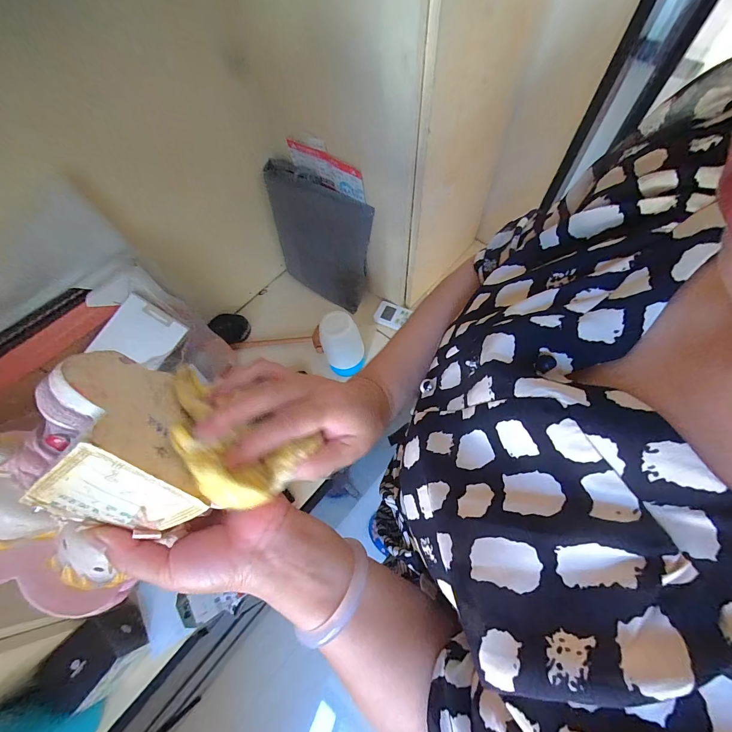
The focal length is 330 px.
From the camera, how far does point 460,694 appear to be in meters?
0.18

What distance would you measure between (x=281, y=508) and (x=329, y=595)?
0.06 m

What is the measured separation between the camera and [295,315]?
78.5 cm

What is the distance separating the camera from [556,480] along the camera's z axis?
148 mm

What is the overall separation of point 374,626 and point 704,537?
0.660 ft

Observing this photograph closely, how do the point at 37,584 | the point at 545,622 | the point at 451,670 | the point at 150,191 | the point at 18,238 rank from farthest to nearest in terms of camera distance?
the point at 150,191, the point at 18,238, the point at 37,584, the point at 451,670, the point at 545,622

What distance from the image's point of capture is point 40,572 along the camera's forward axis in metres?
0.23

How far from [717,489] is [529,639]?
0.08 meters

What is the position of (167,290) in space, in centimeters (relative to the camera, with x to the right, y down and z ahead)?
(-32.1, -12.3, 53.7)

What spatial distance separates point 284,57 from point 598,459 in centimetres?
49.5

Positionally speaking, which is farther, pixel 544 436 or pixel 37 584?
pixel 37 584

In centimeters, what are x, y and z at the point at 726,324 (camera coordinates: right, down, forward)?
(13.9, -1.6, 12.8)

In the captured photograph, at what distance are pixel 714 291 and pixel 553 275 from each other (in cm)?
7.4

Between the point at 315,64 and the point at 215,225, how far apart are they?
1.595 feet

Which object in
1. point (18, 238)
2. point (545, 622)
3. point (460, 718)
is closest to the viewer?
point (545, 622)

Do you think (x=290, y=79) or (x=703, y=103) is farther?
(x=290, y=79)

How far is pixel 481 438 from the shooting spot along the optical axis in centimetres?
18.2

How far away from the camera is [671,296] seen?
0.15 metres

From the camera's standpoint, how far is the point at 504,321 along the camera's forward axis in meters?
0.19

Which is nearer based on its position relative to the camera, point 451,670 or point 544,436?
point 544,436

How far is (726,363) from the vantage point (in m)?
0.12

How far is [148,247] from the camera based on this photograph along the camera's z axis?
80.0cm

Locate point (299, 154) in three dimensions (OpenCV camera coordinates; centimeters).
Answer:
(-11.6, -36.8, 57.7)
